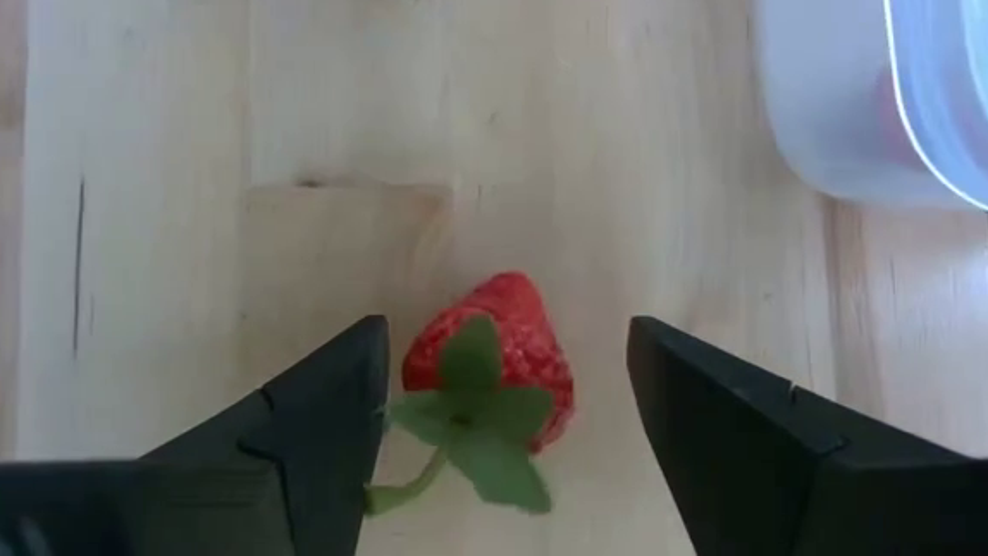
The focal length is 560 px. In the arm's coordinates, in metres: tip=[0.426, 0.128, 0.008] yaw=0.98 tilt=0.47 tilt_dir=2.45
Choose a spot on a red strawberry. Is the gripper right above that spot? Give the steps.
Red strawberry: at (493, 365)
Spot straight below the gripper: (525, 342)
Offset right in the image ≈ -0.007 m
Offset up in the image ≈ -0.004 m
Image right, in the arm's axes = (cos(yaw), sin(yaw)) = (cos(0.98), sin(0.98)) = (0.557, 0.830)
Image up, in the arm's axes = (-sin(yaw), cos(yaw)) = (-0.830, 0.557)
Move = offset right × image right + offset up × image up = -0.007 × (0.557, 0.830) + (-0.004) × (-0.830, 0.557) = (-0.001, -0.008) m
New position = tip + move = (0.426, 0.128) + (-0.001, -0.008) = (0.425, 0.120) m
Length of the move = √((-0.001)² + (-0.008)²) = 0.008 m
Lined up (within 0.02 m)? 0.008 < 0.02, so yes
